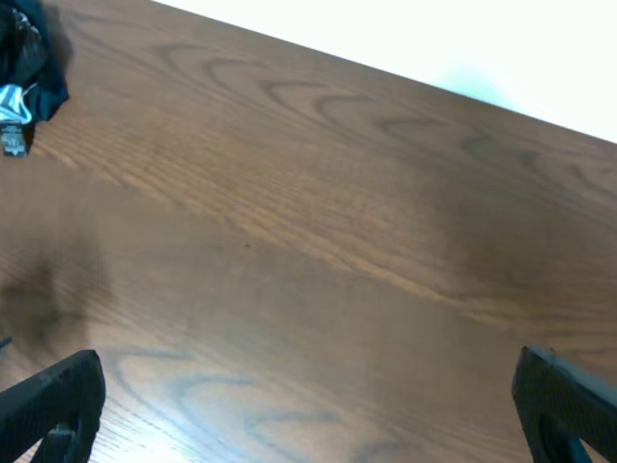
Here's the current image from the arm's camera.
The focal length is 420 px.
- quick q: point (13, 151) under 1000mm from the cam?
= yep
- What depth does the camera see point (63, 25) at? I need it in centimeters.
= 72.5
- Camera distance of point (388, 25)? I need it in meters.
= 0.621
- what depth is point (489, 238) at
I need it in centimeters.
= 59.4
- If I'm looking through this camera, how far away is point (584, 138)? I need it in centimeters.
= 65.7
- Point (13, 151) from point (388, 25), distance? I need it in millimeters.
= 593
